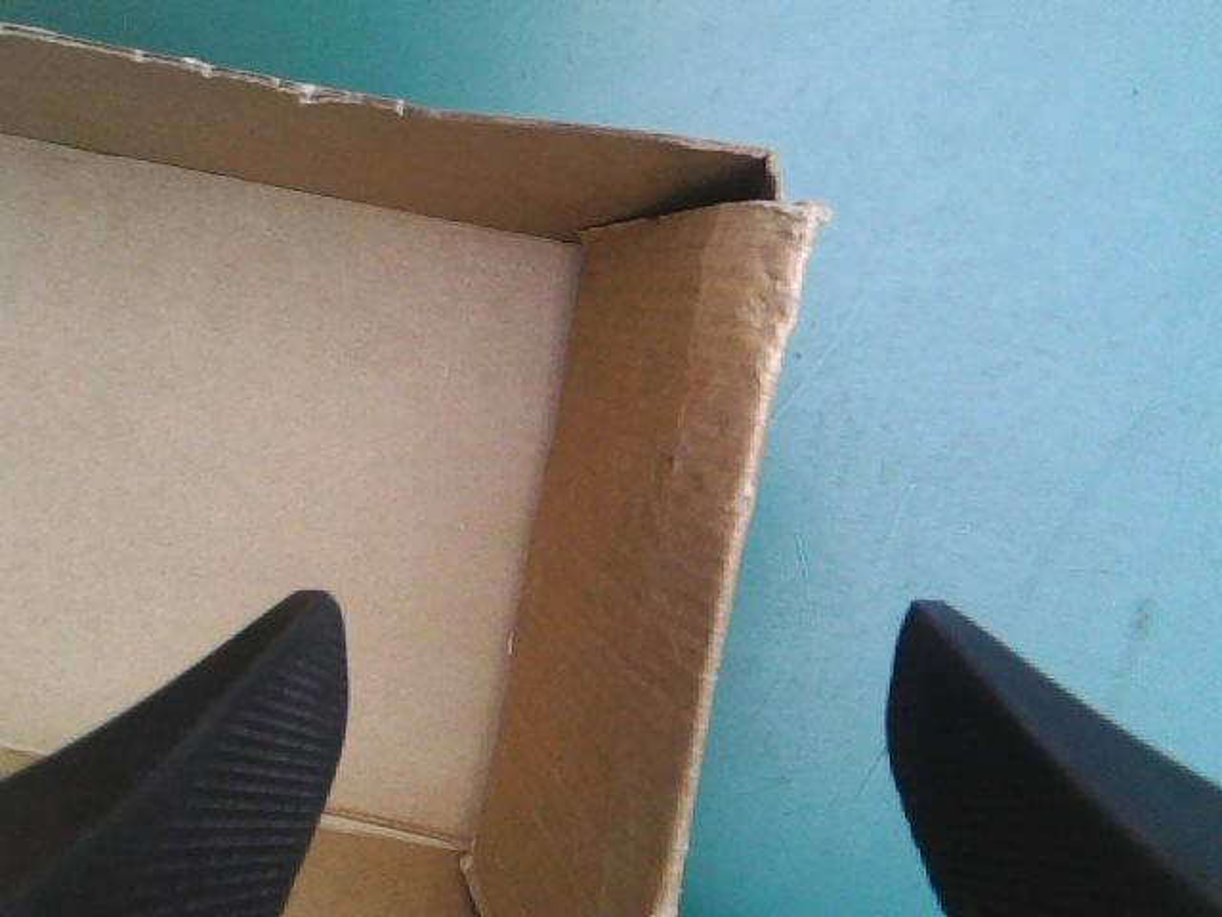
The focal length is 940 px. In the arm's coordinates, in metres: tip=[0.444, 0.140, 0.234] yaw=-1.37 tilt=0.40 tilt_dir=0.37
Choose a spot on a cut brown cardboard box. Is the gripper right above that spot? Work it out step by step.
Cut brown cardboard box: at (434, 367)
Spot straight below the gripper: (646, 543)
Error right in the image ≈ -0.061 m
Error up in the image ≈ 0.048 m
Image right, in the arm's axes = (cos(yaw), sin(yaw)) = (cos(-1.37), sin(-1.37)) = (0.199, -0.980)
Image up, in the arm's axes = (-sin(yaw), cos(yaw)) = (0.980, 0.199)
Move = error right · image right + error up · image up = -0.061 · (0.199, -0.980) + 0.048 · (0.980, 0.199) = (0.035, 0.069) m
New position = tip + move = (0.444, 0.140) + (0.035, 0.069) = (0.479, 0.209) m
Distance to move = √(0.035² + 0.069²) = 0.077 m
Lined up (within 0.02 m)? 0.077 ≥ 0.02, so no
